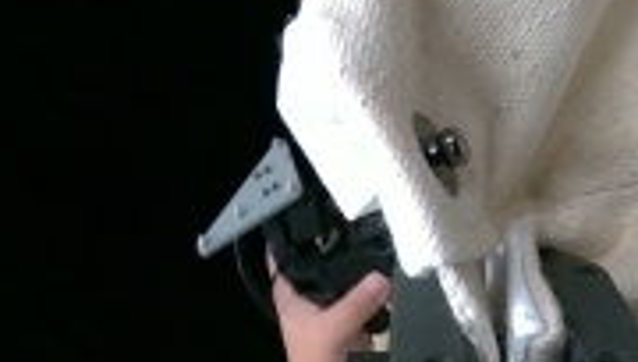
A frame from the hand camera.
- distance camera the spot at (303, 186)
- ~46.6 cm
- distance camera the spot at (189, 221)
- ~122.0 cm
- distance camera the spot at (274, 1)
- ~124.0 cm
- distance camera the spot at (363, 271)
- ~48.7 cm
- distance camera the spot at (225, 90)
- ~122.4 cm
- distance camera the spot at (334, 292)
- ~49.0 cm
